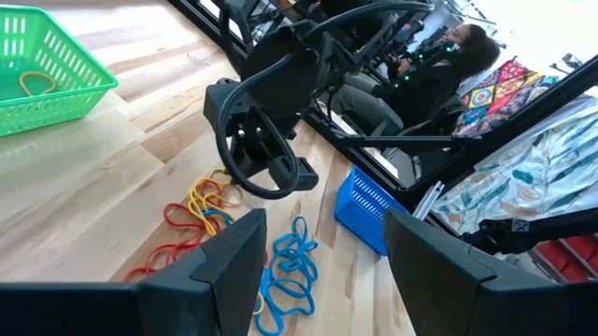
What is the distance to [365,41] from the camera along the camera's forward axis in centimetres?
29.0

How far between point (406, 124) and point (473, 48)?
57.8 centimetres

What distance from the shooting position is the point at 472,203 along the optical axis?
293.4 centimetres

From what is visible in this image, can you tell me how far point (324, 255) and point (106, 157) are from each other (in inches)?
12.23

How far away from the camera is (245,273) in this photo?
78 millimetres

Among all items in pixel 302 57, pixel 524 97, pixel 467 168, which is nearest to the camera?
pixel 302 57

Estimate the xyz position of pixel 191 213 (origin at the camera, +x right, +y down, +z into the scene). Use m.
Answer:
(-0.126, 0.049, 0.347)

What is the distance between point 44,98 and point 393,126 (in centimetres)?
189.0

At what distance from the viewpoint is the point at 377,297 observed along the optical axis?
1.553 ft

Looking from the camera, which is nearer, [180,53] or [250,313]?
[250,313]

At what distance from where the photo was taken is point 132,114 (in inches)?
15.04

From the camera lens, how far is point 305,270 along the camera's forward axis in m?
0.40

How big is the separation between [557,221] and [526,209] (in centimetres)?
207.3

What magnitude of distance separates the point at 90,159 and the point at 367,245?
43.9 cm

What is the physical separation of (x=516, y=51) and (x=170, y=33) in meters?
4.51

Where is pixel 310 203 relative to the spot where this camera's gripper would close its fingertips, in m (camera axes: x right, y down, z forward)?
(0.006, 0.036, 0.407)

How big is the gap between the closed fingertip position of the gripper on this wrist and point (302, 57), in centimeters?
17.0

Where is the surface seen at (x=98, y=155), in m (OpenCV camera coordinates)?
(-0.214, -0.016, 0.317)

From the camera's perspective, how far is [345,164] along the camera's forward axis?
27.75 inches

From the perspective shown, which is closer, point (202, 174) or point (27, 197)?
point (27, 197)

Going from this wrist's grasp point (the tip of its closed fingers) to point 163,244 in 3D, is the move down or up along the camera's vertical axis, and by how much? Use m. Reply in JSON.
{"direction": "down", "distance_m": 0.055}

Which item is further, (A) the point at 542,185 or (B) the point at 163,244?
(A) the point at 542,185

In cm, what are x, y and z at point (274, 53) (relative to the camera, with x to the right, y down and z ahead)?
(-2.2, -9.4, 24.4)

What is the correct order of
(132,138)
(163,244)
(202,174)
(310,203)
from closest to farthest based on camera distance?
(163,244)
(132,138)
(202,174)
(310,203)

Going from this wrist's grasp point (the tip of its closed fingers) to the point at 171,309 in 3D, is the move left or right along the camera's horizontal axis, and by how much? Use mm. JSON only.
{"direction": "left", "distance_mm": 28}

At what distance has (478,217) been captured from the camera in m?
2.71

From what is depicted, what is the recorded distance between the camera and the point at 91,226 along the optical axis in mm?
269
